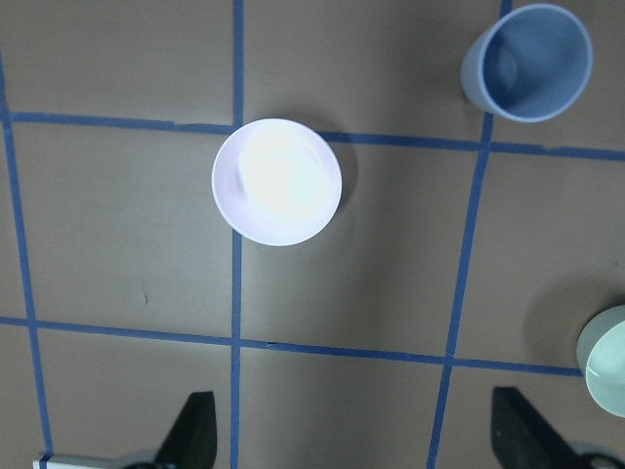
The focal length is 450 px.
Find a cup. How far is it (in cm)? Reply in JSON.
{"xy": [602, 337], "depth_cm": 44.9}
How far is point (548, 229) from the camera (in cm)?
45.6
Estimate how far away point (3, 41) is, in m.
0.438
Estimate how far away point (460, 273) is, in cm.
47.5
